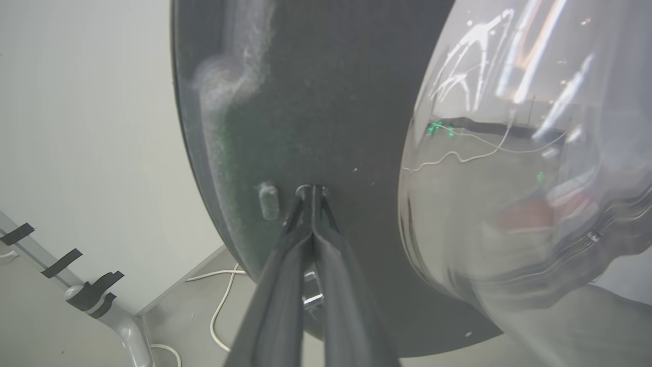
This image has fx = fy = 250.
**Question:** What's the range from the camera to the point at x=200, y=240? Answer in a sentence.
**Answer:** The point at x=200, y=240 has a depth from the camera of 66.3 cm.

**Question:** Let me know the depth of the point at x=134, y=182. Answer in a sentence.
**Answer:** The z-distance from the camera to the point at x=134, y=182 is 49.7 cm.

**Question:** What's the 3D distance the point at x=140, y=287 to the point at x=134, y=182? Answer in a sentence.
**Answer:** The direct distance between the point at x=140, y=287 and the point at x=134, y=182 works out to 28.8 cm.

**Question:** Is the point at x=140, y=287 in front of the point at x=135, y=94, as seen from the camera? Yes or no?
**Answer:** No.

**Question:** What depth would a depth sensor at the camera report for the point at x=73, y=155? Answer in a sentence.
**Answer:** The point at x=73, y=155 sits 43.2 cm from the camera.

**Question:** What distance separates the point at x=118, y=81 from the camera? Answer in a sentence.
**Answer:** Relative to the camera, the point at x=118, y=81 sits at a depth of 41.9 cm.

